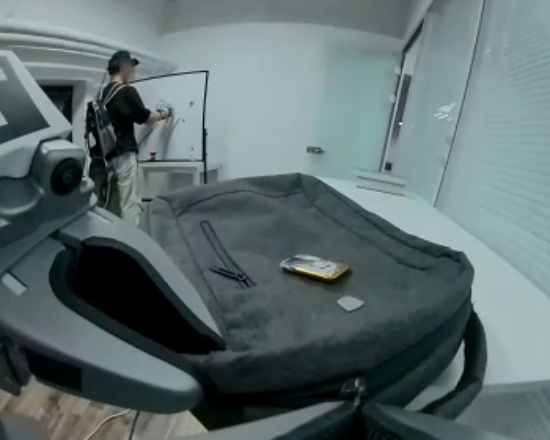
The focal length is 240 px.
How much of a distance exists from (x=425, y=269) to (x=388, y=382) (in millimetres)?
170

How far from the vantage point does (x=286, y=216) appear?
1.221 feet

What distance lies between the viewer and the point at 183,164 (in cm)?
274.8

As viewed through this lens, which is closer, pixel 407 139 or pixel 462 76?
pixel 462 76

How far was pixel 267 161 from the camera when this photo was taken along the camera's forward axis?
3.183 m

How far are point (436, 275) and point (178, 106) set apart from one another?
9.800 feet

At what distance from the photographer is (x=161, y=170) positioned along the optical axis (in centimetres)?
301.1

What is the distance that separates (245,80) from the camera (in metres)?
3.007

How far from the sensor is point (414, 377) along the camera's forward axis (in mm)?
103

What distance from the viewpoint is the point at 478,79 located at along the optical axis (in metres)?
0.664

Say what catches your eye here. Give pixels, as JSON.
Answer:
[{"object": "person", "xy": [123, 131]}]

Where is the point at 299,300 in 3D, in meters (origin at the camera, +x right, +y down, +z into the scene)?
(0.019, 0.069, 0.200)

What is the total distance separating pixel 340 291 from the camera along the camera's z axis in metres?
0.213

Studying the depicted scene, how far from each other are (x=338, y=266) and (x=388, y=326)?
13.9cm

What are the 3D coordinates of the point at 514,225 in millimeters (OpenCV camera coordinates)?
(562, -26, 391)

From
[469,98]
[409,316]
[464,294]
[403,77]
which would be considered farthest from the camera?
[403,77]

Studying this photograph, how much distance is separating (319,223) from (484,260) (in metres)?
0.375
